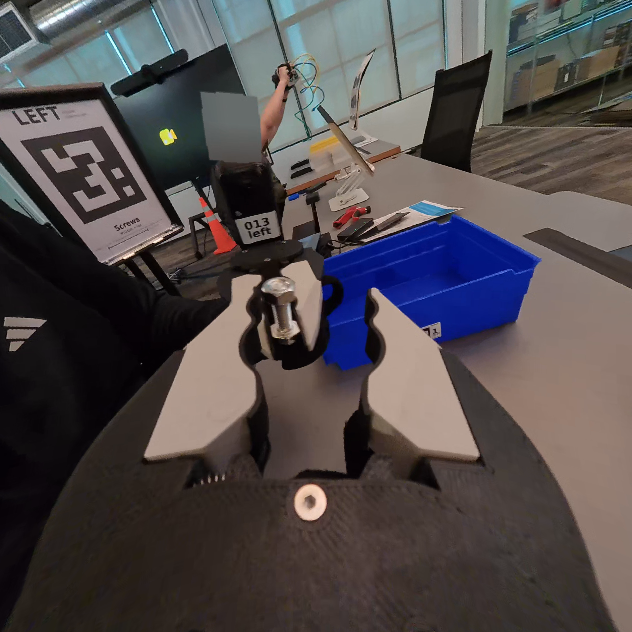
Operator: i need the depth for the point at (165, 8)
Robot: 3.37 m
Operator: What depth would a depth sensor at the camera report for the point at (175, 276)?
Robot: 3.42 m
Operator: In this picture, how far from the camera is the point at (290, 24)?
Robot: 3.72 m
